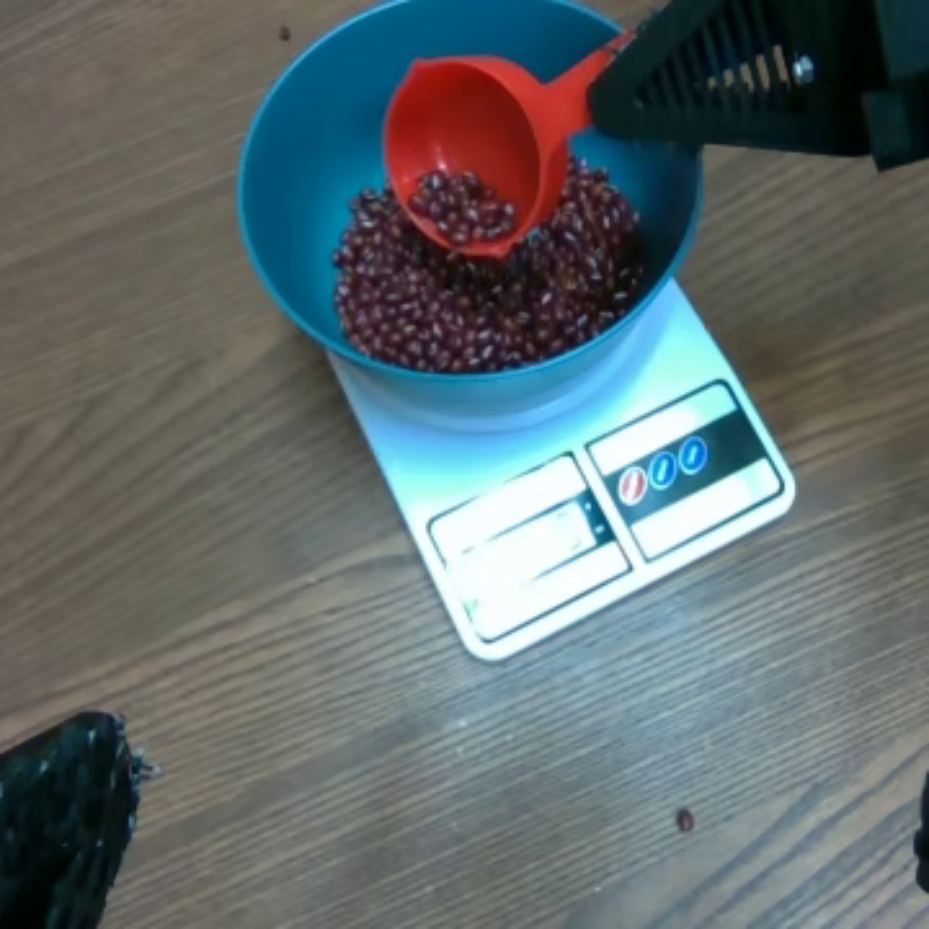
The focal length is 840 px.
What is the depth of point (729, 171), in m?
0.421
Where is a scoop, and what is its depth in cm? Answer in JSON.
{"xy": [476, 143], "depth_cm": 28.8}
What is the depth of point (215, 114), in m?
0.440
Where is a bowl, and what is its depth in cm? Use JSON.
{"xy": [295, 156], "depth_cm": 32.8}
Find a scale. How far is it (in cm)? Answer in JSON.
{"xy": [602, 517], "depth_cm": 34.6}
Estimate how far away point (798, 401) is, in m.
0.380
